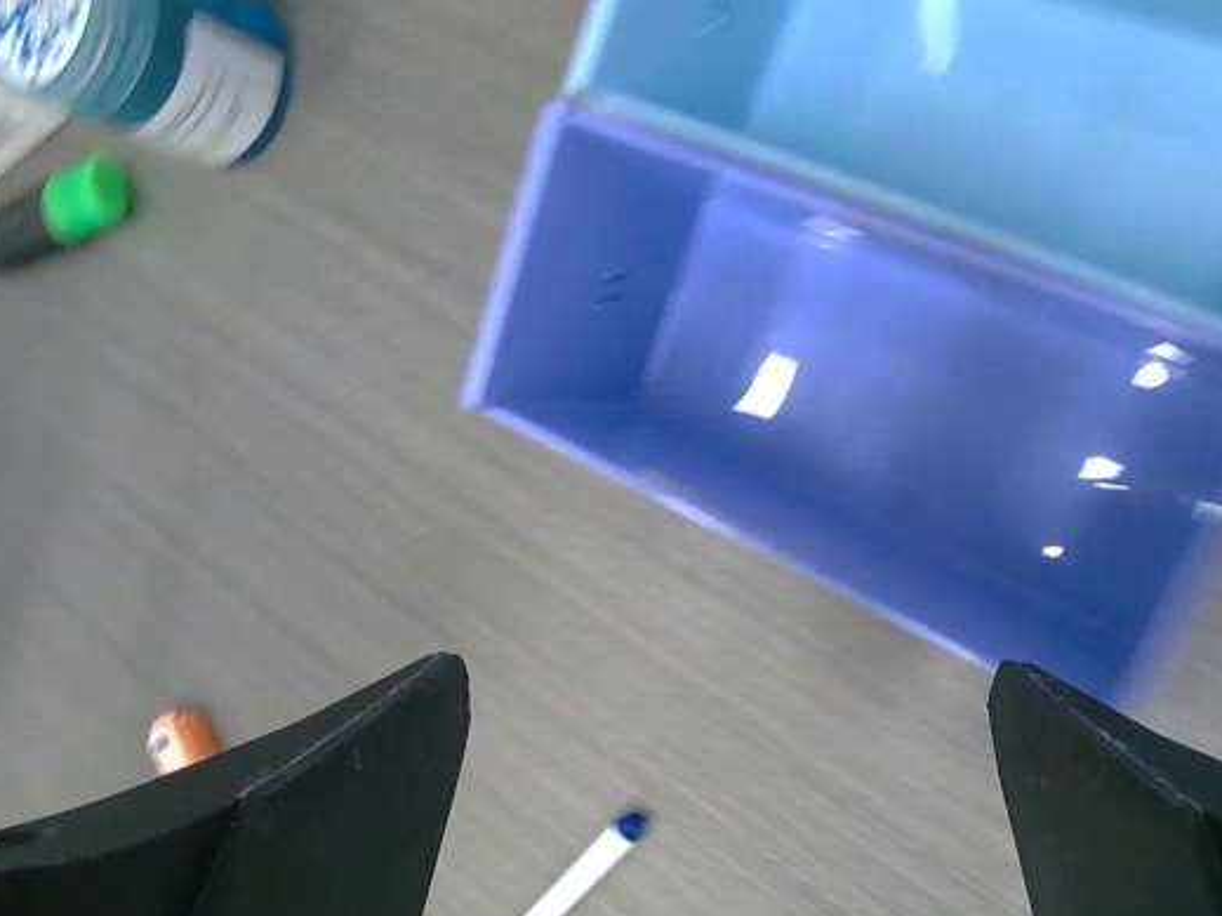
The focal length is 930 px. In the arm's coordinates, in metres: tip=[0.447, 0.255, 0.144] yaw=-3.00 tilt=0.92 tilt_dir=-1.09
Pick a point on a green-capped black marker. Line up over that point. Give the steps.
Green-capped black marker: at (83, 201)
Spot straight below the gripper: (906, 620)
Gap right in the picture ~ -0.336 m
Gap up in the picture ~ 0.158 m
Picture right, in the arm's axes = (cos(yaw), sin(yaw)) = (cos(-3.00), sin(-3.00)) = (-0.990, -0.141)
Picture up, in the arm's axes = (-sin(yaw), cos(yaw)) = (0.141, -0.990)
Move = gap right * picture right + gap up * picture up = -0.336 * (-0.990, -0.141) + 0.158 * (0.141, -0.990) = (0.355, -0.109) m
Goal = tip + move = (0.447, 0.255) + (0.355, -0.109) = (0.802, 0.146) m
Length of the move = sqrt(0.355**2 + (-0.109)**2) = 0.371 m
Lined up before the move (within 0.02 m)? 0.371 >= 0.02, so no
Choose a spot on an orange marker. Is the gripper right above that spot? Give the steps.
Orange marker: at (182, 735)
Spot straight below the gripper: (906, 620)
Gap right in the picture ~ -0.299 m
Gap up in the picture ~ -0.060 m
Picture right, in the arm's axes = (cos(yaw), sin(yaw)) = (cos(-3.00), sin(-3.00)) = (-0.990, -0.141)
Picture up, in the arm's axes = (-sin(yaw), cos(yaw)) = (0.141, -0.990)
Move = gap right * picture right + gap up * picture up = -0.299 * (-0.990, -0.141) + (-0.060) * (0.141, -0.990) = (0.288, 0.102) m
Goal = tip + move = (0.447, 0.255) + (0.288, 0.102) = (0.735, 0.357) m
Length of the move = sqrt(0.288**2 + 0.102**2) = 0.306 m
Lined up (within 0.02 m)? 0.306 >= 0.02, so no
